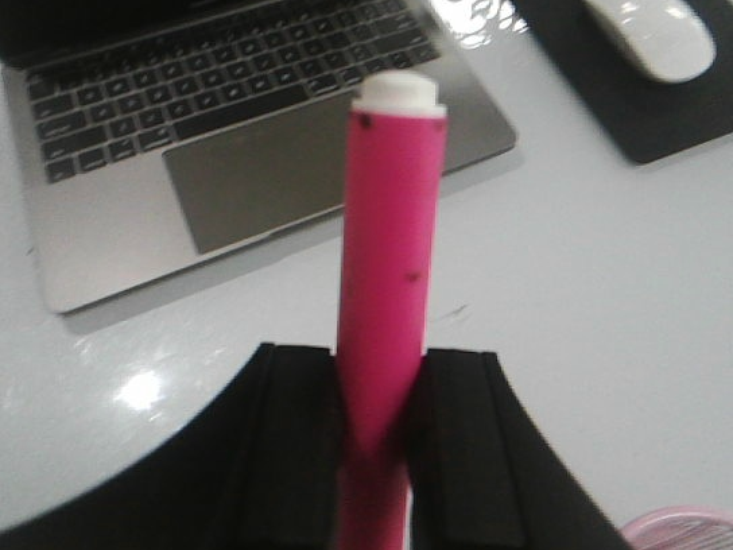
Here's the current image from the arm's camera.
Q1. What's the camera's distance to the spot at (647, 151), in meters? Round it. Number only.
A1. 0.44

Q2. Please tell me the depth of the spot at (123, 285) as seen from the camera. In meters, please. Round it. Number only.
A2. 0.38

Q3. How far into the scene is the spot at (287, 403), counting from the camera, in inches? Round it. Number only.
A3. 4

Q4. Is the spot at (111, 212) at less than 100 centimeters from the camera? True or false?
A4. true

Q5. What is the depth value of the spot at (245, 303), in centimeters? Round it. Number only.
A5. 39

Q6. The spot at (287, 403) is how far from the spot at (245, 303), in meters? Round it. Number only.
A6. 0.29

